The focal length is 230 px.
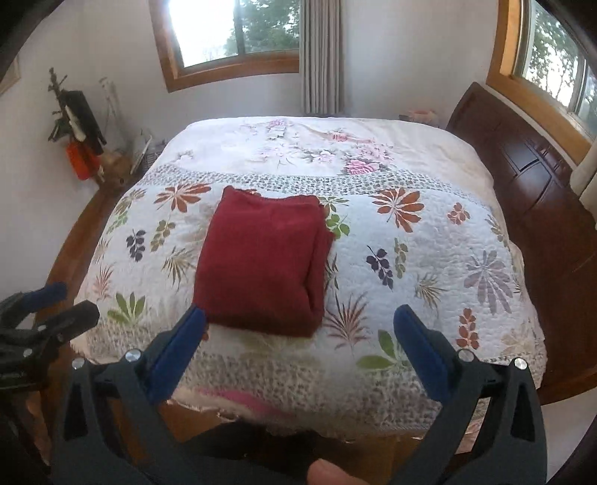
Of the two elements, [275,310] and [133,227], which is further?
[133,227]

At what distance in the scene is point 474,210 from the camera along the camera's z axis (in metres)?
0.541

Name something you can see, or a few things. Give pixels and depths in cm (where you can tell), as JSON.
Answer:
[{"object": "quilt", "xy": [429, 238], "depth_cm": 53.2}, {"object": "wall", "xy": [34, 186]}, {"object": "red garment", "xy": [263, 263], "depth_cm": 38.8}]

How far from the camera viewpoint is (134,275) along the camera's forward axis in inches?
17.11

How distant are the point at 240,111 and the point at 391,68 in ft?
4.521

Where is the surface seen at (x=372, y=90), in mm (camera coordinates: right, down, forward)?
(598, -1272, 1532)

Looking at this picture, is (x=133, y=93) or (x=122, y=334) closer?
(x=122, y=334)

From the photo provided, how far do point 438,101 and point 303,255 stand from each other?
2056 millimetres

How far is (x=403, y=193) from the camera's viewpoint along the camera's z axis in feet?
1.956

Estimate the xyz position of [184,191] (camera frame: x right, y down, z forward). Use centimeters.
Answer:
(-33.8, -14.8, 58.2)

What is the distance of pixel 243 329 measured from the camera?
0.381 m

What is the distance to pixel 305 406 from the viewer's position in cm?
38.1

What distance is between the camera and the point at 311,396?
0.377m

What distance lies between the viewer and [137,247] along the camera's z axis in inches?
18.32

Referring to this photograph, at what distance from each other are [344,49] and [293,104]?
683mm

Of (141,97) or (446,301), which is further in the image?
(141,97)

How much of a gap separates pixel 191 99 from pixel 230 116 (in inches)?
17.37

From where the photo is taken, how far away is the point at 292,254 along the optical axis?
0.395m
